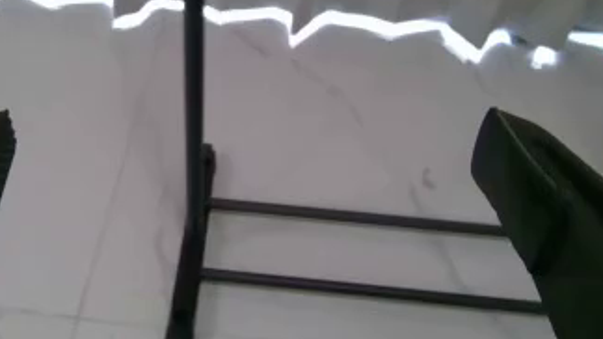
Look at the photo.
Comparing the surface at (522,38) and the surface at (423,222), the more distant object is the surface at (522,38).
From the lens, the surface at (60,311) is about 85.6 centimetres away.
The surface at (393,153) is at a depth of 119.9 centimetres.
The surface at (516,64) is at a depth of 147.1 centimetres.
The camera is separated from the surface at (460,207) by 112.8 centimetres.
Measured in 3D, the distance from the surface at (270,196) to the surface at (516,64) is 72.5 centimetres.
The surface at (270,196) is at a depth of 107.7 centimetres.
The estimated distance from the surface at (522,38) to the surface at (460,207) is 57.1 centimetres.
